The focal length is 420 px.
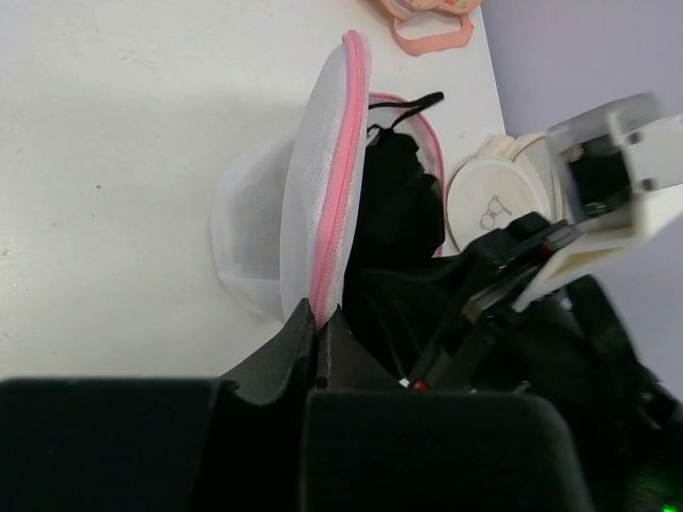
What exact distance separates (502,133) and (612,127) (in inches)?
23.63

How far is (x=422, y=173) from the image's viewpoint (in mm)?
254

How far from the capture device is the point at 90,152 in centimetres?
31.3

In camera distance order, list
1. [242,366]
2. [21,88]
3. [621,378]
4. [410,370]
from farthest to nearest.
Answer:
[21,88], [410,370], [621,378], [242,366]

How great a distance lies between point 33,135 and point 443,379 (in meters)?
0.32

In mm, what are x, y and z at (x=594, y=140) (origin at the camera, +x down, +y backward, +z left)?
(-36, -129, -79)

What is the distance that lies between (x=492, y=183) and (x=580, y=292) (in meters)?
0.45

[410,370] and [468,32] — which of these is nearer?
[410,370]

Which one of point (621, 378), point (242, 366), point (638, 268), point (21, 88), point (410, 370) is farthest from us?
point (638, 268)

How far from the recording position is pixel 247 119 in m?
0.40

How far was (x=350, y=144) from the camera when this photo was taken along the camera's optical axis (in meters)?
0.13

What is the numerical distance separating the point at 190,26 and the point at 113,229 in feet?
0.65

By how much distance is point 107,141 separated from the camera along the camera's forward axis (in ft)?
1.05

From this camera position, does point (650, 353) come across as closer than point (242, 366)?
No

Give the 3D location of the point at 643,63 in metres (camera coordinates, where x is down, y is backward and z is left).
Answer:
(-0.262, -0.568, -0.412)

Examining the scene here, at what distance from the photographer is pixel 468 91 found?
0.63 meters

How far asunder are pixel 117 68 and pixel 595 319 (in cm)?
37.1

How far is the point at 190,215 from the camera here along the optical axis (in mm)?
354

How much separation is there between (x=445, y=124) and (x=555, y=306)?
46.1 centimetres

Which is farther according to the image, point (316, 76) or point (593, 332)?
point (316, 76)

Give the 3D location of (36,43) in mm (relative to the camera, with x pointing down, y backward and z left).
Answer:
(-154, -301, 221)

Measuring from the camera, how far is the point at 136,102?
1.108ft

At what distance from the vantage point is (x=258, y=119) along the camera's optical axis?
405 millimetres
